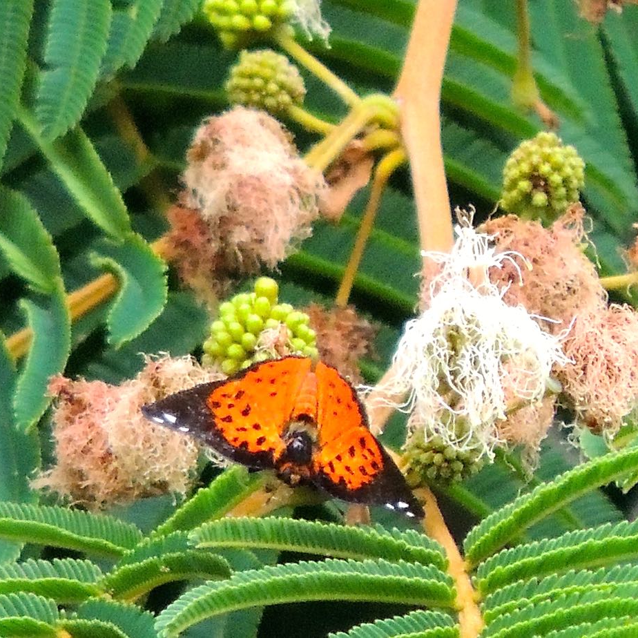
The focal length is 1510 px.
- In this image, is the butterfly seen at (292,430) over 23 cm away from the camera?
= no
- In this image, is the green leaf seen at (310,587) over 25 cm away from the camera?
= no
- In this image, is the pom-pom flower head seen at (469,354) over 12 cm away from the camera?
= yes
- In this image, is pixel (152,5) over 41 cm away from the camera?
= no
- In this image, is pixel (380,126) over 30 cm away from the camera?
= no
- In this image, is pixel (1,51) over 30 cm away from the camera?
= no
